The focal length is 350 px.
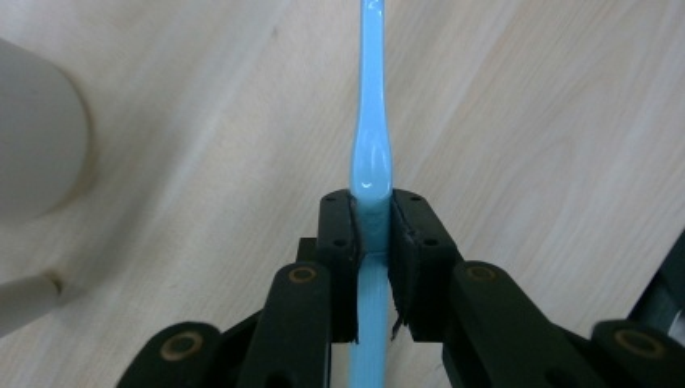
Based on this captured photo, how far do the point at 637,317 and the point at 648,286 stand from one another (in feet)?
0.05

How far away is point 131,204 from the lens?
0.14m

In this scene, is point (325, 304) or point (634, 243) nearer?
point (325, 304)

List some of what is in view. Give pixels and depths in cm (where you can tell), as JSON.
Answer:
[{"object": "toothbrush", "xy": [370, 152]}, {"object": "mug", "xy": [31, 152], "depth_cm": 11.1}]

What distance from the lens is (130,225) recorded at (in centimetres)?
14.4

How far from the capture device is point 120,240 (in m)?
0.14

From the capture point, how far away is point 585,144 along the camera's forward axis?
5.74 inches

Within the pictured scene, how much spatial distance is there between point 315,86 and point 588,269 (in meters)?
0.14

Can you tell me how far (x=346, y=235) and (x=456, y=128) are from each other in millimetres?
87

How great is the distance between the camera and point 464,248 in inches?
5.79

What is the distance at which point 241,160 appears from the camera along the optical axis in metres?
0.14

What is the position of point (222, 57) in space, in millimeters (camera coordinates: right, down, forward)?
(-49, -55, 141)

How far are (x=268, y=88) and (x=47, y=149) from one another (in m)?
0.08

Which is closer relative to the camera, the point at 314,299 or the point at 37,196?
the point at 314,299

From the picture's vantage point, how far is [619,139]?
5.75 inches

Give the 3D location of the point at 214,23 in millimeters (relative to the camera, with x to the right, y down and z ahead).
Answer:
(-52, -69, 140)

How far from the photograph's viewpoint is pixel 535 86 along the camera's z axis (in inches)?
5.67
